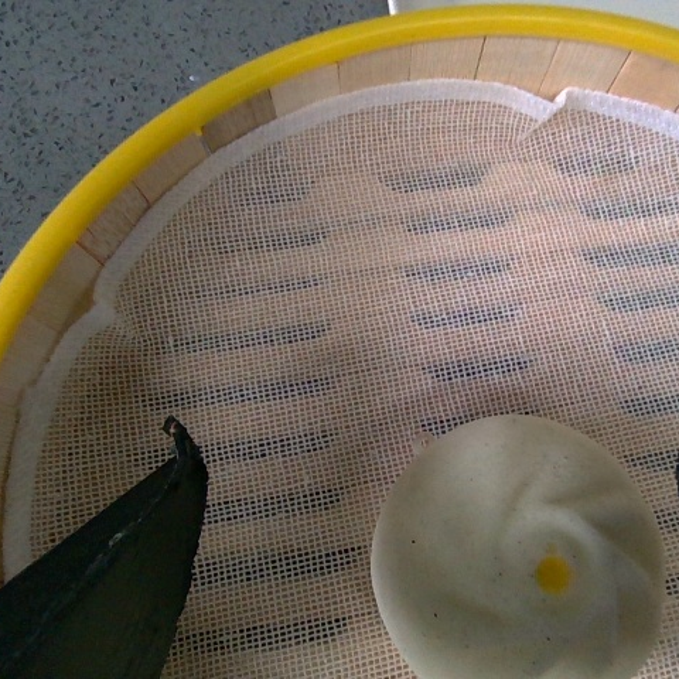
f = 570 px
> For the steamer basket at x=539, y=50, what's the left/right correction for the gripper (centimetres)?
3 cm right to line up with the steamer basket at x=539, y=50.
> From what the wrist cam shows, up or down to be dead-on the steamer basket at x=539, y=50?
Move the hand up.
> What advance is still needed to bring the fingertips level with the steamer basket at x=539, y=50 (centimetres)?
The steamer basket at x=539, y=50: 7 cm.
